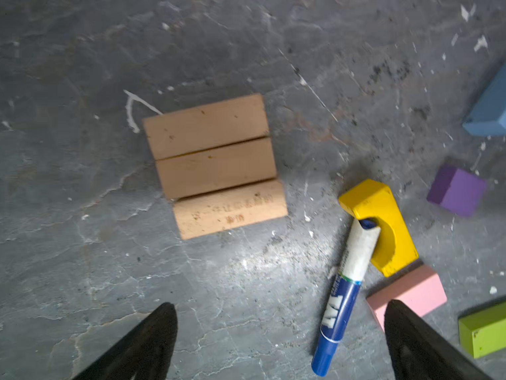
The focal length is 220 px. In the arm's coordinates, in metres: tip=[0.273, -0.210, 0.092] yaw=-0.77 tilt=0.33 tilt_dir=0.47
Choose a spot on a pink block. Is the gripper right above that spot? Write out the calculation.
Pink block: at (418, 289)
Spot straight below the gripper: (266, 242)
Error right in the image ~ 0.123 m
Error up in the image ~ -0.038 m
Image right, in the arm's axes = (cos(yaw), sin(yaw)) = (cos(-0.77), sin(-0.77)) = (0.718, -0.696)
Image up, in the arm's axes = (-sin(yaw), cos(yaw)) = (0.696, 0.718)
Move = error right * image right + error up * image up = 0.123 * (0.718, -0.696) + (-0.038) * (0.696, 0.718) = (0.062, -0.113) m
Goal = tip + move = (0.273, -0.210) + (0.062, -0.113) = (0.335, -0.323) m
Distance to move = sqrt(0.062**2 + (-0.113)**2) = 0.129 m
Lined up (within 0.02 m)? 0.129 >= 0.02, so no
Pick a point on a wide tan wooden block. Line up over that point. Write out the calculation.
Wide tan wooden block: at (229, 208)
Spot straight below the gripper: (266, 242)
Error right in the image ~ -0.026 m
Error up in the image ~ 0.029 m
Image right, in the arm's axes = (cos(yaw), sin(yaw)) = (cos(-0.77), sin(-0.77)) = (0.718, -0.696)
Image up, in the arm's axes = (-sin(yaw), cos(yaw)) = (0.696, 0.718)
Move = error right * image right + error up * image up = -0.026 * (0.718, -0.696) + 0.029 * (0.696, 0.718) = (0.002, 0.039) m
Goal = tip + move = (0.273, -0.210) + (0.002, 0.039) = (0.275, -0.171) m
Distance to move = sqrt(0.002**2 + 0.039**2) = 0.039 m
Lined up to begin with (within 0.02 m)? 0.039 >= 0.02, so no
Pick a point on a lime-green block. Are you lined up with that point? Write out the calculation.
Lime-green block: at (498, 326)
Spot straight below the gripper: (266, 242)
Error right in the image ~ 0.207 m
Error up in the image ~ -0.080 m
Image right, in the arm's axes = (cos(yaw), sin(yaw)) = (cos(-0.77), sin(-0.77)) = (0.718, -0.696)
Image up, in the arm's axes = (-sin(yaw), cos(yaw)) = (0.696, 0.718)
Move = error right * image right + error up * image up = 0.207 * (0.718, -0.696) + (-0.080) * (0.696, 0.718) = (0.093, -0.202) m
Goal = tip + move = (0.273, -0.210) + (0.093, -0.202) = (0.366, -0.412) m
Distance to move = sqrt(0.093**2 + (-0.202)**2) = 0.222 m
Lined up (within 0.02 m)? 0.222 >= 0.02, so no
